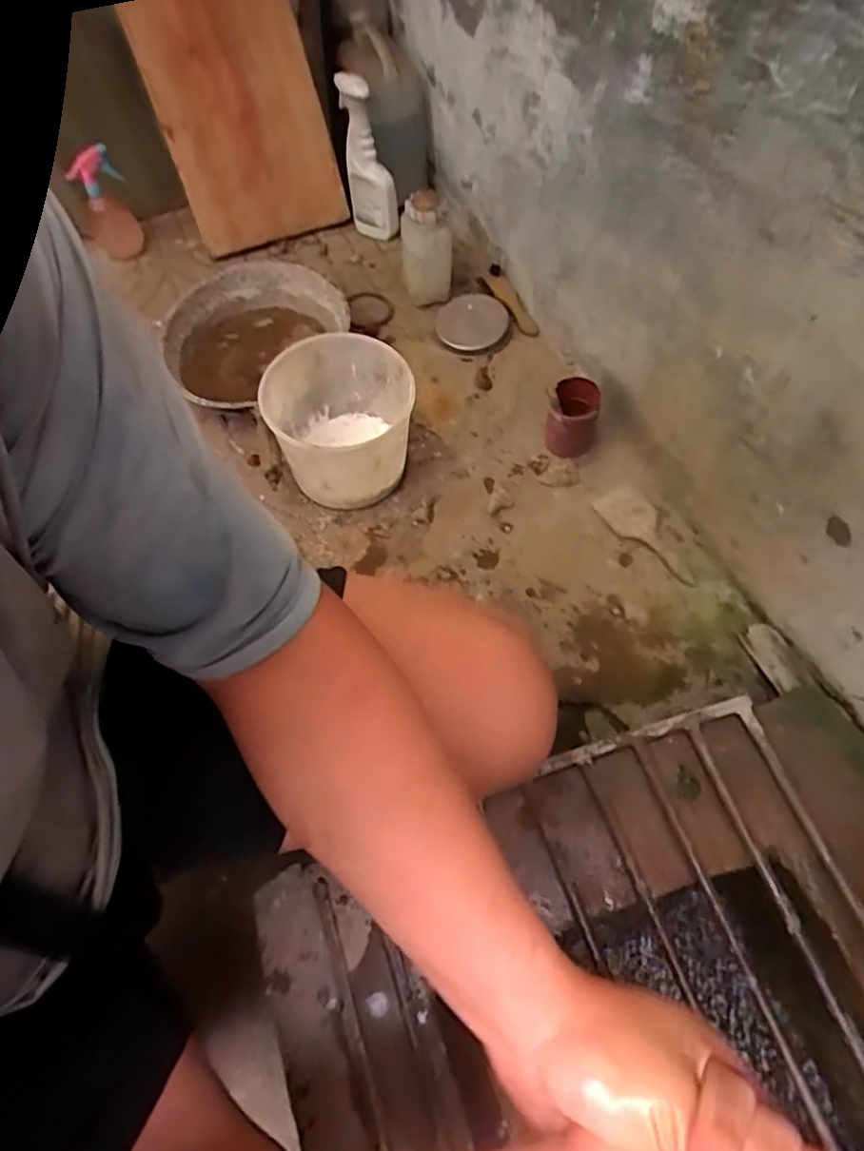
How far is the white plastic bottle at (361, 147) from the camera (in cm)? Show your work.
Edge pixels: (356, 74), (379, 240)
Actual size: about 32.3 cm
Size in the image = sqrt((379 - 356)^2 + (240 - 74)^2) = 168 px
Focal length: about 650 px
Distance from the camera = focal length * actual size / size in the image = 650 * 32.3 / 168 = 125.0 cm
